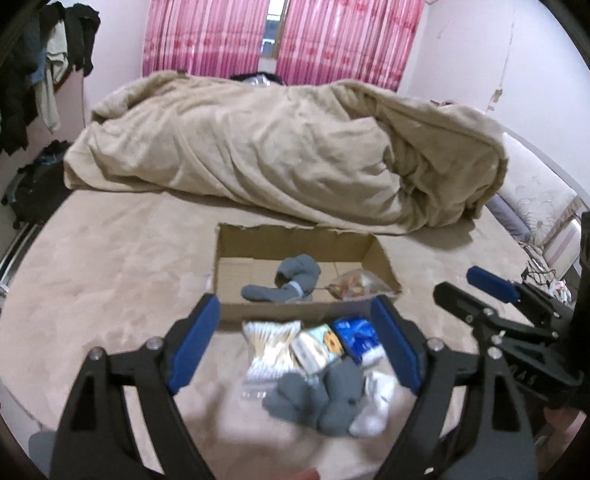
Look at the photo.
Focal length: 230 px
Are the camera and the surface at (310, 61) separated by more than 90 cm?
yes
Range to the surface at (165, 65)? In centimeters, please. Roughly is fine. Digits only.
165
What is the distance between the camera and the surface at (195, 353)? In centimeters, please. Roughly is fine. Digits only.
8
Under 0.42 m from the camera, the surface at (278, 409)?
yes
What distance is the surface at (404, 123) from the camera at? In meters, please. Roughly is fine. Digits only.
0.40
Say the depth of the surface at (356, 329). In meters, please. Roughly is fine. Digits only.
0.28
